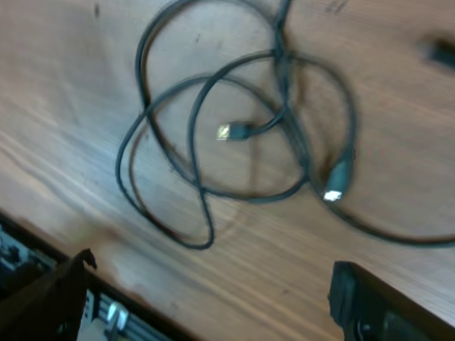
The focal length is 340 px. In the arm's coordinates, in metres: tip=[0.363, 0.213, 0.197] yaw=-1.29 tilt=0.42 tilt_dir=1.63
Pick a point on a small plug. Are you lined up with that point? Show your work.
Small plug: pixel (233, 132)
Going straight down, the gripper lands at: (317, 118)
Offset right in the image ~ -0.071 m
Offset up in the image ~ -0.020 m
Image right, in the arm's axes = (cos(yaw), sin(yaw)) = (cos(-1.29), sin(-1.29)) = (0.277, -0.961)
Image up, in the arm's axes = (-sin(yaw), cos(yaw)) = (0.961, 0.277)
Move = offset right * image right + offset up * image up = -0.071 * (0.277, -0.961) + (-0.020) * (0.961, 0.277) = (-0.039, 0.063) m
Goal = tip + move = (0.363, 0.213) + (-0.039, 0.063) = (0.324, 0.276) m
Distance to move = sqrt((-0.039)**2 + 0.063**2) = 0.074 m
Lined up (within 0.02 m)? 0.074 >= 0.02, so no
